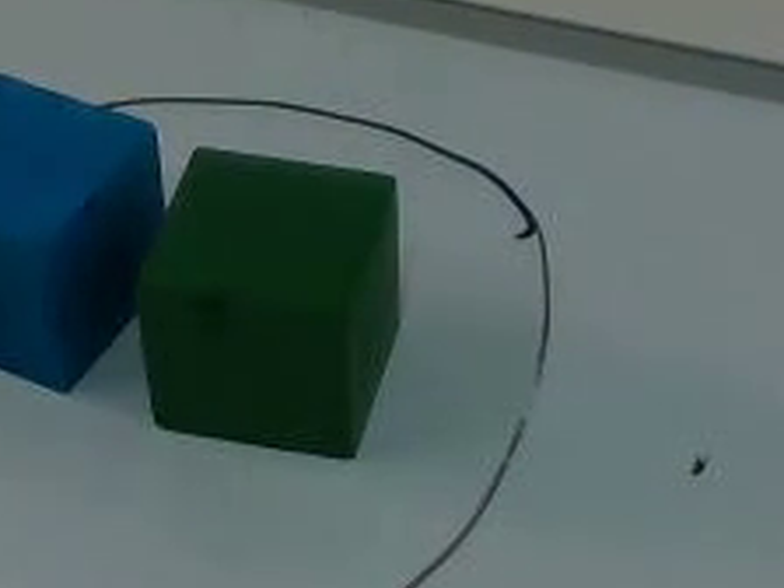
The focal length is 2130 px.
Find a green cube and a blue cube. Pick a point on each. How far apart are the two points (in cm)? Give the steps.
Green cube: at (274, 274), depth ≈ 46.8 cm
Blue cube: at (15, 215), depth ≈ 48.6 cm
Offset in the image plane ≈ 6.1 cm
Depth offset = 48.6 − 46.8 = 1.8 cm
Total distance = √(offset in the image plane² + depth offset²) = √(6.1² + 1.8²) = 6.4 cm
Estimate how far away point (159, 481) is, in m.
0.50
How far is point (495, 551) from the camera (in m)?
0.48
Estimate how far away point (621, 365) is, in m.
0.52
